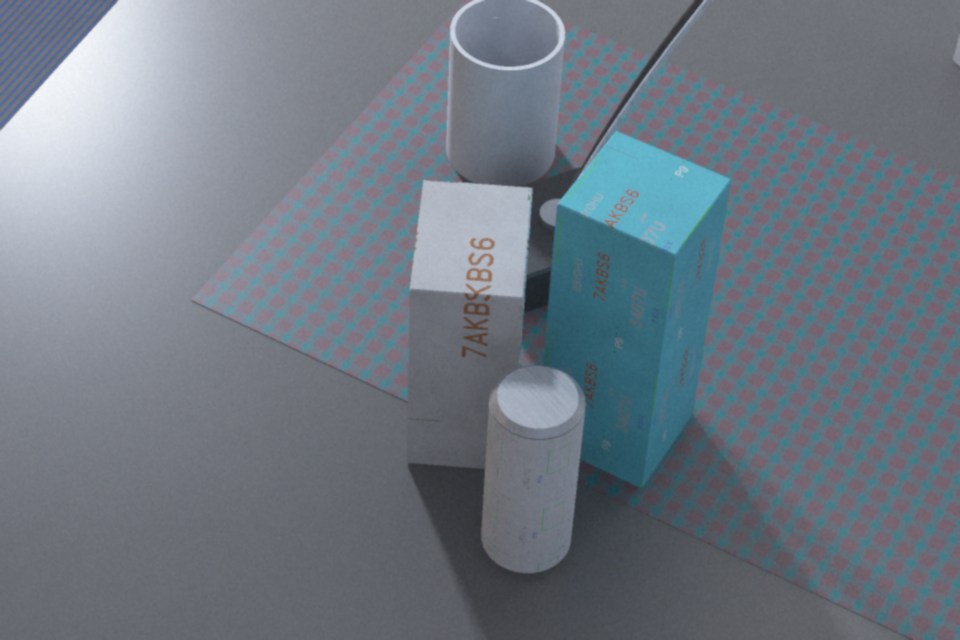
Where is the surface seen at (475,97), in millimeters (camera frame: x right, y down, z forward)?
(-3, -146, 1497)

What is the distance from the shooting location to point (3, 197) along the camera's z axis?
152.9cm

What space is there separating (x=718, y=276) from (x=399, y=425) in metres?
0.246

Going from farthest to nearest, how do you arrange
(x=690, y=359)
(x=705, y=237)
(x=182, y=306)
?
1. (x=182, y=306)
2. (x=690, y=359)
3. (x=705, y=237)

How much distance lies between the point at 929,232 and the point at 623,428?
1.023 feet

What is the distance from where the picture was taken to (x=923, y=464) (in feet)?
4.603

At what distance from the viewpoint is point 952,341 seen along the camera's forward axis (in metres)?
1.472

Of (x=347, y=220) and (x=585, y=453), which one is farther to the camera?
(x=347, y=220)

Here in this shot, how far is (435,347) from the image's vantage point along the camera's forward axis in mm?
1307

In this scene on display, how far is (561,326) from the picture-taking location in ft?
4.330

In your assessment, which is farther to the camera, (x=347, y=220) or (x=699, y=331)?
(x=347, y=220)

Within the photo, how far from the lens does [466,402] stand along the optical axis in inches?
52.84

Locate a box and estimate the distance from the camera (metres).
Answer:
(634,298), 1.270 metres

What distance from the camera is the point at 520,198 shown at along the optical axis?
1.323m

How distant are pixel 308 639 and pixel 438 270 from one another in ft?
0.737

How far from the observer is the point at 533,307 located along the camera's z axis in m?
1.473

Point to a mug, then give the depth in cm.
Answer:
[504,101], 149.2 cm

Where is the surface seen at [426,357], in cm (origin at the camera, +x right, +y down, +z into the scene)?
(-3.1, 2.2, 131.4)

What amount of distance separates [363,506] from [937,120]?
1.738 ft
